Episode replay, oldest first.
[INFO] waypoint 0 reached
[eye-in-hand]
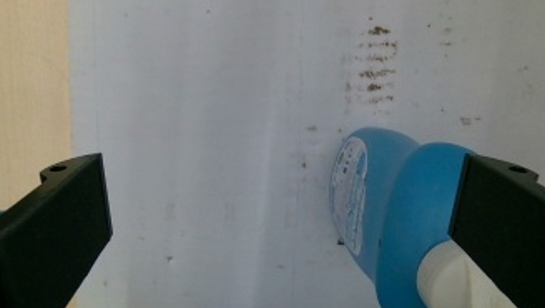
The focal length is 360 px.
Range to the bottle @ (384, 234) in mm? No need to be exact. 157
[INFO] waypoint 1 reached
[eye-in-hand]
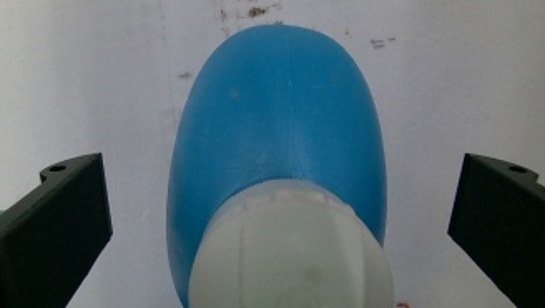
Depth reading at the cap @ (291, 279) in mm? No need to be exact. 50
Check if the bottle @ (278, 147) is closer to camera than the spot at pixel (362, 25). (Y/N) Y
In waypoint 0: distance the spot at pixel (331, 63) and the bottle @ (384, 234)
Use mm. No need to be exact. 181
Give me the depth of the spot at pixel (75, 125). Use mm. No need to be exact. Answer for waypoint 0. 310
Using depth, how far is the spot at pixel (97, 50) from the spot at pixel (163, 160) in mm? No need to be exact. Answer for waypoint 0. 111
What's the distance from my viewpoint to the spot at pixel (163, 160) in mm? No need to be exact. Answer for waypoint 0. 313
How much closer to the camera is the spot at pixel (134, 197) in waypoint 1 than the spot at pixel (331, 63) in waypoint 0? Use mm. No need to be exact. 62
